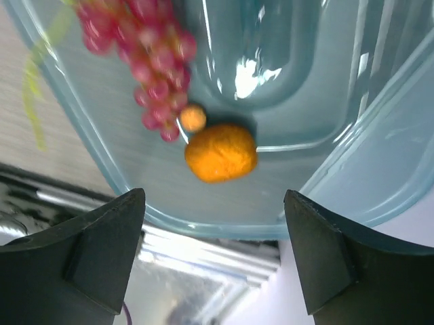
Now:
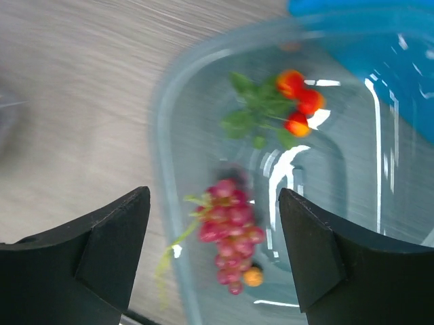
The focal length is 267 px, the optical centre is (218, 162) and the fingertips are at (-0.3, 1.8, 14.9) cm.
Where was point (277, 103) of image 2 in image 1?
out of view
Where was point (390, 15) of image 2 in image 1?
out of view
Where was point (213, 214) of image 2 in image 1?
out of view
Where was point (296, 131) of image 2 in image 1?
out of view
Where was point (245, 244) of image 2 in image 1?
[169, 60]
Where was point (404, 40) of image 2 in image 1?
out of view
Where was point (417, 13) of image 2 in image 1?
out of view
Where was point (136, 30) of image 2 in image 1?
out of view
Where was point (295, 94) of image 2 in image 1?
out of view
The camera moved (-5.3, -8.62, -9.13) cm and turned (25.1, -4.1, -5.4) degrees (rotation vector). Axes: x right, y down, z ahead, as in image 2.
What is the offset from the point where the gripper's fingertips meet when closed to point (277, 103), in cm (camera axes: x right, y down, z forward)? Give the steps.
Match in image 1: out of view, so can't triangulate
Depth ≈ 27.1 cm
Right of the camera = (x - centre x) × depth / focal length = (277 - 218) × 27.1 / 267 = 6.0 cm
Down from the camera = (y - centre y) × depth / focal length = (103 - 162) × 27.1 / 267 = -6.0 cm
From the fingertips = (right, down, depth) - fingertips = (6.0, -6.0, 27.1) - (-0.3, 1.8, 14.9) = (6.3, -7.8, 12.2) cm
Would closing now pinch that exact spot? no
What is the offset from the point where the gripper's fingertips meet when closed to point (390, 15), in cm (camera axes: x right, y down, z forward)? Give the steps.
Match in image 1: out of view, so can't triangulate
Depth ≈ 21.9 cm
Right of the camera ≈ 14.4 cm
Down from the camera ≈ -12.3 cm
From the fingertips = (right, down, depth) - fingertips = (14.4, -12.3, 21.9) - (-0.3, 1.8, 14.9) = (14.7, -14.1, 7.0) cm
Would closing now pinch that exact spot? no
